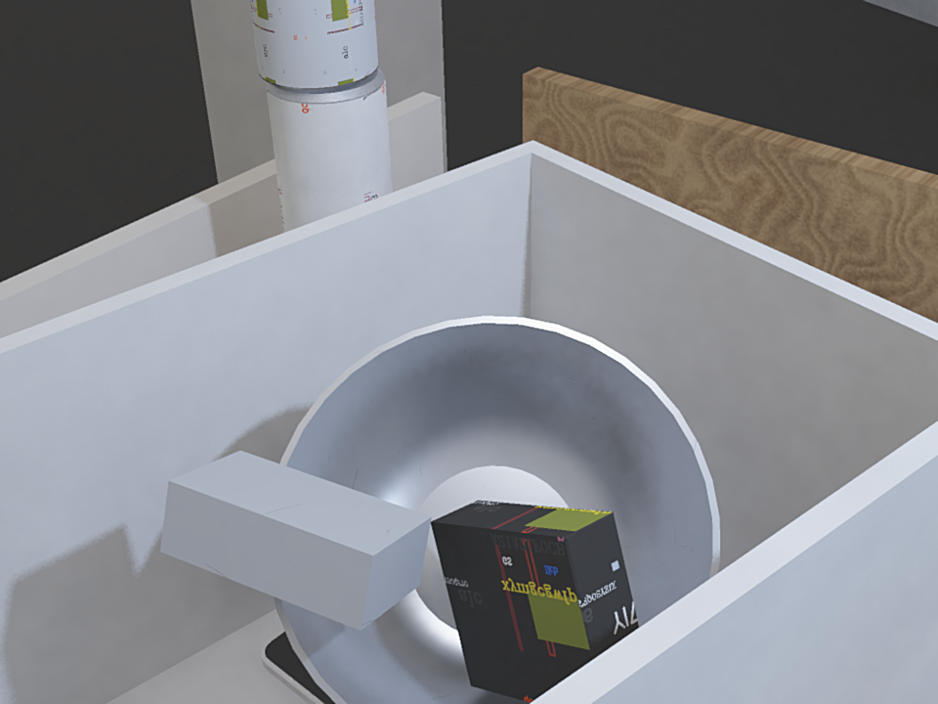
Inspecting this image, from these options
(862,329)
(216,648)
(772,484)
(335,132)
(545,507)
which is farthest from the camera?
(335,132)

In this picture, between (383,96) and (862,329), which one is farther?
(383,96)

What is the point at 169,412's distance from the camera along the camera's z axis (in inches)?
22.55

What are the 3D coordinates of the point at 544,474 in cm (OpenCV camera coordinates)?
(3.5, 5.7, 56.7)

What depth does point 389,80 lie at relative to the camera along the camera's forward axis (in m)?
1.58

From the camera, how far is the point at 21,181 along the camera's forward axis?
2891mm

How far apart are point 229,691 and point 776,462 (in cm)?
30.2

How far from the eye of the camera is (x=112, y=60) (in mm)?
3562

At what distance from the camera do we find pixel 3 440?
0.52 meters

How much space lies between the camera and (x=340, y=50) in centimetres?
71.9

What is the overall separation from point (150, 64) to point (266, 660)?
3.16m

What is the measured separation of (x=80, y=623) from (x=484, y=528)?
0.759 feet

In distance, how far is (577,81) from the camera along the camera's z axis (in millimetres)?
986

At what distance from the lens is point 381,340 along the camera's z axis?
64.3 cm

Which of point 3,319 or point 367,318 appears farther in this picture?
point 3,319

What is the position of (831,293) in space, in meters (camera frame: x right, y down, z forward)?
(0.157, -0.025, 0.530)

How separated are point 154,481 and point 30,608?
0.264 ft
